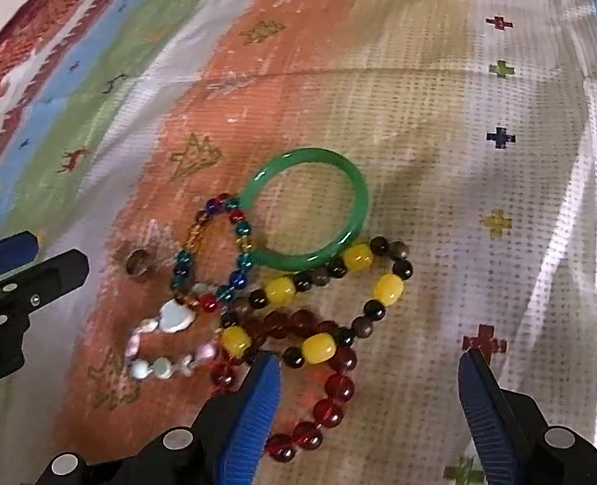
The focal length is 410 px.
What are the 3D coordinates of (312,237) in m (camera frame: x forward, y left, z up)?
(0.211, -0.007, 0.002)

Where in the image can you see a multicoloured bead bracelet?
(211,253)

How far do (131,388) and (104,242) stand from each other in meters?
0.102

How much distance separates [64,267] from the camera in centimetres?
16.8

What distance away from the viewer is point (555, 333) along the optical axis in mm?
149

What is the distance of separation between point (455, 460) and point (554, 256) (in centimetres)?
10.4

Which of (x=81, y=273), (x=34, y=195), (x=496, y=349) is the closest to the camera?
(x=496, y=349)

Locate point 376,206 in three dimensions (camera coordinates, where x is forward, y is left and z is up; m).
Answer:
(0.205, -0.039, 0.019)

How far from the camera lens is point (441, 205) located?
0.193 meters

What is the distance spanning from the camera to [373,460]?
0.151 m

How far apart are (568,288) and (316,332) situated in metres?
0.118

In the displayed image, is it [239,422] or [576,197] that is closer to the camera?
[239,422]

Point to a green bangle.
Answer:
(308, 206)

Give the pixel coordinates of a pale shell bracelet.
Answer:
(164, 340)

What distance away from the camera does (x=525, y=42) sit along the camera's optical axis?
0.737 ft

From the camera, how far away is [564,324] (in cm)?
14.9

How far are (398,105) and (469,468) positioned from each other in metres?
0.199

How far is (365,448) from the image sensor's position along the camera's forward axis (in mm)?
155

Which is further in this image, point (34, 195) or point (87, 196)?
point (34, 195)

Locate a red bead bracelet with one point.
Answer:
[322,393]

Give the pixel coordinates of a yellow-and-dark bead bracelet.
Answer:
[331,300]

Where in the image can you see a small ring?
(136, 263)

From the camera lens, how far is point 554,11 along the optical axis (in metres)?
0.233
